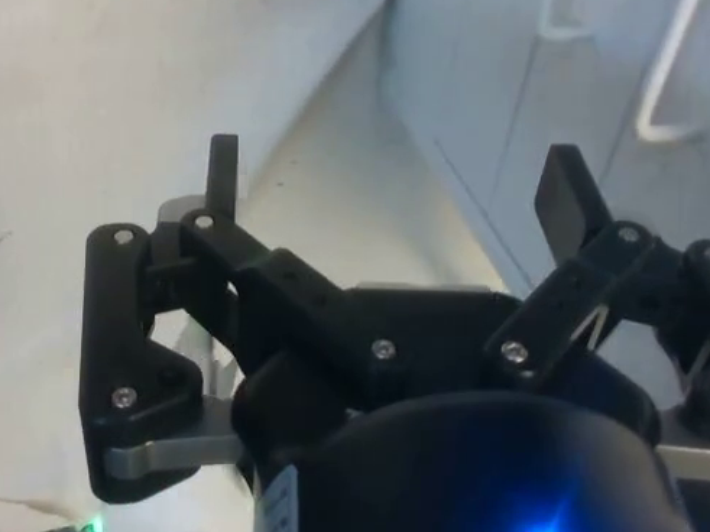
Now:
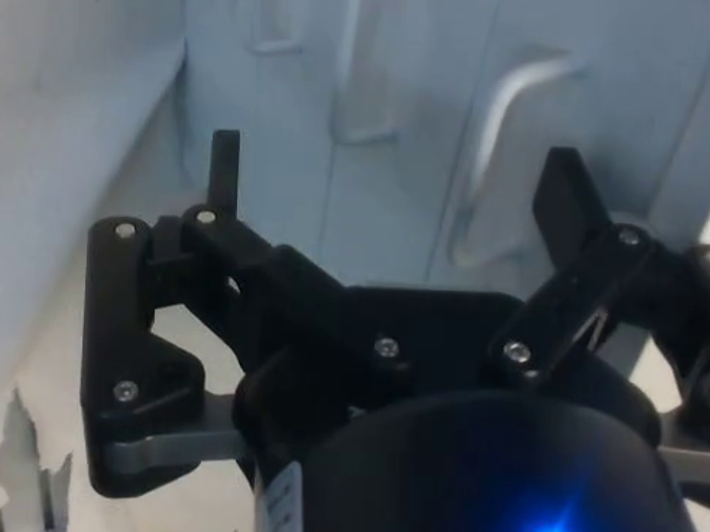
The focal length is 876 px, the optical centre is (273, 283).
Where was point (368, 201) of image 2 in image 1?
[559, 105]
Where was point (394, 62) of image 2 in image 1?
out of view
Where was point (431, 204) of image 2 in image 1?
[623, 100]
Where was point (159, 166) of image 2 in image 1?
[357, 90]
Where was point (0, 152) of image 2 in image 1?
[221, 61]
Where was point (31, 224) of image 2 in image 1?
hidden
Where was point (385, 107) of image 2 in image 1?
[589, 11]
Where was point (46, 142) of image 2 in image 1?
[262, 55]
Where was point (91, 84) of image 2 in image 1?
[308, 4]
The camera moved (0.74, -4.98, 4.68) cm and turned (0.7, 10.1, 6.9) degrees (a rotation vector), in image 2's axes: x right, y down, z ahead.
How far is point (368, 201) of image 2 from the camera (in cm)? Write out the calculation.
Same point in image 1: (559, 105)
Lens distortion: small
Without the rotation = (559, 105) rotated by (-0.7, -10.1, -6.9) degrees = (374, 100)
Parallax in y = 100 - 201 = -101 px
Pixels from centre = 100 - 283 = -183 px
Depth = (focal length × move down - pixels from centre × move ahead) / parallax = (876 × (-4.98) - (-183) × 4.68) / (-101) = (-4362.48 - (-856.44)) / (-101) = -3506.04 / (-101) = 34.7 cm
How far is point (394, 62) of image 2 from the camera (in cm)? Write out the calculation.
Same point in image 1: out of view, so can't triangulate
Estimated depth ≈ 31.3 cm
